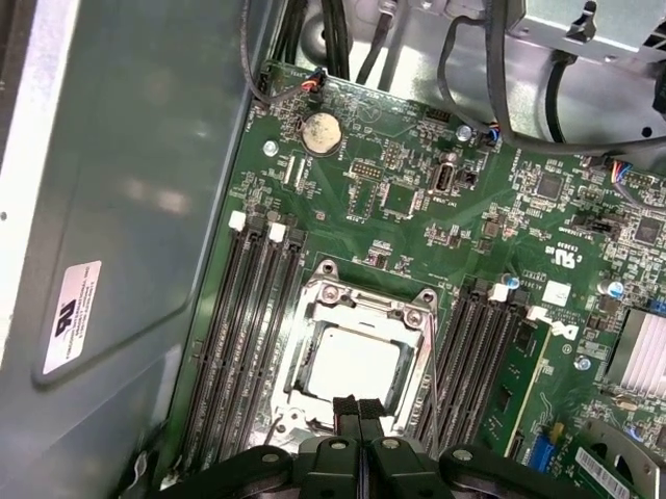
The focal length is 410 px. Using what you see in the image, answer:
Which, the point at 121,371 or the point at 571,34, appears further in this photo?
the point at 121,371

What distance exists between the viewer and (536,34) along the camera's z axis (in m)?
0.14

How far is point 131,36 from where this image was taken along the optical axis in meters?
0.10

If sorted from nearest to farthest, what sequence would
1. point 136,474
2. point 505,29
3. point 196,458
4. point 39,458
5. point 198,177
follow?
1. point 39,458
2. point 505,29
3. point 198,177
4. point 136,474
5. point 196,458

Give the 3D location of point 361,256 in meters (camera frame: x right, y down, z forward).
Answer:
(0.015, 0.001, 0.220)

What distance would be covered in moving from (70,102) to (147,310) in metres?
0.10

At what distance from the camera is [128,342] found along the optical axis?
0.15 meters

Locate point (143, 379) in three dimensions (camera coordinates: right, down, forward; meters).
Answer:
(-0.089, 0.058, 0.191)

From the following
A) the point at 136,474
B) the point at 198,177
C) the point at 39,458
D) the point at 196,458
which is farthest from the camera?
the point at 196,458

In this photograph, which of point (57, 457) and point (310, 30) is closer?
point (57, 457)

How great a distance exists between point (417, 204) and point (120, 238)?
5.69 inches

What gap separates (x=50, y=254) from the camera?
3.76 inches

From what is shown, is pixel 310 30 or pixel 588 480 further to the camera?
pixel 310 30

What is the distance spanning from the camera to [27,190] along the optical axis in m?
0.07

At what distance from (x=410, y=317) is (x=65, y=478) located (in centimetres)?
16.0

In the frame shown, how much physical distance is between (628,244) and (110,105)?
9.65 inches

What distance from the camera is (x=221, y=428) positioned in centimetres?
22.8

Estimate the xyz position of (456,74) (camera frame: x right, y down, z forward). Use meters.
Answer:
(0.068, -0.099, 0.224)

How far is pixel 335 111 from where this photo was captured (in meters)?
0.21

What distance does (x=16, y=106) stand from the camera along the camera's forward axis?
69 millimetres

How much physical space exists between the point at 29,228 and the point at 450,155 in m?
0.18

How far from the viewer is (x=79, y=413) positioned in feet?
0.44

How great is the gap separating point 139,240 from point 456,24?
0.625 feet
